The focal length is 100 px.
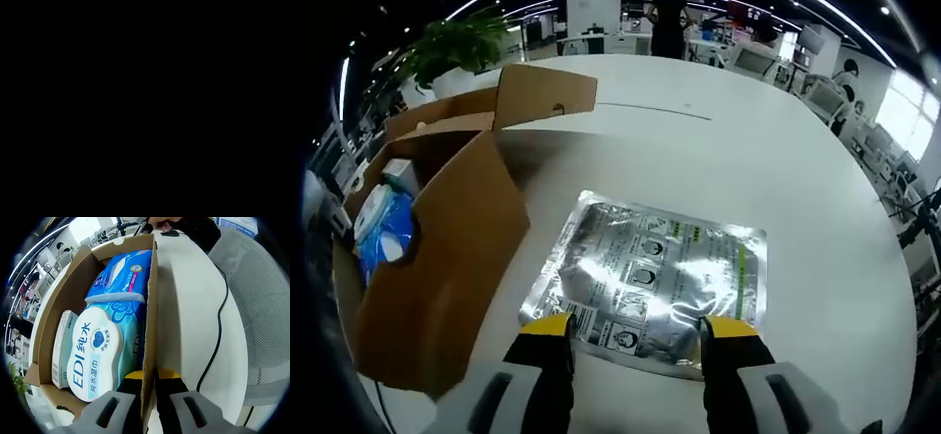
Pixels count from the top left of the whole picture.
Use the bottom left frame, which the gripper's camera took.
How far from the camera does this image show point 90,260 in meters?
0.145

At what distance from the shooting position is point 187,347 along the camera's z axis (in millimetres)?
123

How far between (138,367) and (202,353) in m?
0.089

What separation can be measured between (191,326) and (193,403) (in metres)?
0.108

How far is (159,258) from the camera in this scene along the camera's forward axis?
214mm

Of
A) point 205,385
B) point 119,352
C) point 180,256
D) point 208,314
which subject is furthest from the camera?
point 180,256

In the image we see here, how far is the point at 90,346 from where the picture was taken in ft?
0.258

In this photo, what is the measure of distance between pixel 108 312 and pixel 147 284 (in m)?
0.060

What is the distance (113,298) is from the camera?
0.109 meters

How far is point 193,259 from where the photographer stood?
0.660 ft

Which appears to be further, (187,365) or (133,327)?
(187,365)

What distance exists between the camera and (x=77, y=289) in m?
0.131

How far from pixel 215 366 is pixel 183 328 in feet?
0.252

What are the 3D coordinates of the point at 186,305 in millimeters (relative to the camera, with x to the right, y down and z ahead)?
(60, -35, 148)

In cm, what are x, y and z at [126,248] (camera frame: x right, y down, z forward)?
(-4.9, -16.6, 14.8)

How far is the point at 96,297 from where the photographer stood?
112mm

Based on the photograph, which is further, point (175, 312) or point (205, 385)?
point (175, 312)
